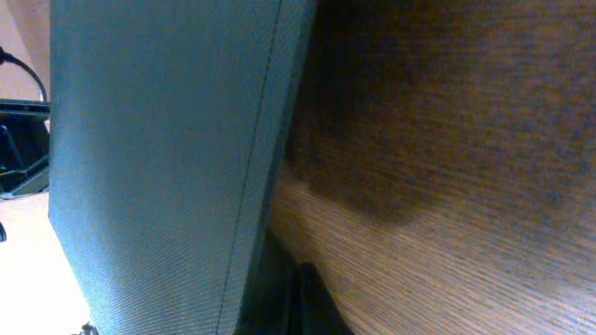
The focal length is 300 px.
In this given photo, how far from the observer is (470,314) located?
0.09m

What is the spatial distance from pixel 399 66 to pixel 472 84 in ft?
0.06

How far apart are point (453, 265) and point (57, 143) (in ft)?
0.73

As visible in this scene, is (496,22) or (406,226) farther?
(406,226)

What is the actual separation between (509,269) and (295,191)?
3.22 inches

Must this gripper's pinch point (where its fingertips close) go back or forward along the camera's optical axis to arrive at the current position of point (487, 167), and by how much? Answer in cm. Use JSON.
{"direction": "back", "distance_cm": 1.9}

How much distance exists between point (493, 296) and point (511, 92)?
0.06 m

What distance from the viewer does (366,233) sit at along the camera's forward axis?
0.373ft

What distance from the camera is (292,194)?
0.455 feet

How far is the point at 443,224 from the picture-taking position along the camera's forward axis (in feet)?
0.29

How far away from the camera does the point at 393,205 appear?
10.0 centimetres

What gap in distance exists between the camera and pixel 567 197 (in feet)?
0.22

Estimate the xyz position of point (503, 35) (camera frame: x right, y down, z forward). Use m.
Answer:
(0.045, -0.028, 0.064)

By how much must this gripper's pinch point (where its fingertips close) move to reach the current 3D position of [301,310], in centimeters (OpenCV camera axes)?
(0.2, -0.3, -2.8)

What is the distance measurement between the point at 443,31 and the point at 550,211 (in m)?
0.05

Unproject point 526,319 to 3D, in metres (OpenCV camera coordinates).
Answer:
(0.063, 0.041, 0.081)

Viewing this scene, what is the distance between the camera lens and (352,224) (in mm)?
117

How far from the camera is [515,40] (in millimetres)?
63

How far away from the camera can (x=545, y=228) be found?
0.232 ft

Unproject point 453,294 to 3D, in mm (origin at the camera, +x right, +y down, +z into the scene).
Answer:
(50, 41, 95)

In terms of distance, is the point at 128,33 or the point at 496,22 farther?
the point at 128,33

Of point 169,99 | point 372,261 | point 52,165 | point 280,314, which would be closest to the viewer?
point 280,314

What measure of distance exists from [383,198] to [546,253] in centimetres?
4.4

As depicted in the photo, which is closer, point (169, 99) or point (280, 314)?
point (280, 314)

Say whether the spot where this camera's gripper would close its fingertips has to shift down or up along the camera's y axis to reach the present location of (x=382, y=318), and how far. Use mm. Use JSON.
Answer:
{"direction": "down", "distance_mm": 28}

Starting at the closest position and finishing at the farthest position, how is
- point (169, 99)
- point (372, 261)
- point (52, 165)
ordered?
point (169, 99) < point (372, 261) < point (52, 165)

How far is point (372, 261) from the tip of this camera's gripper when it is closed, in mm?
37
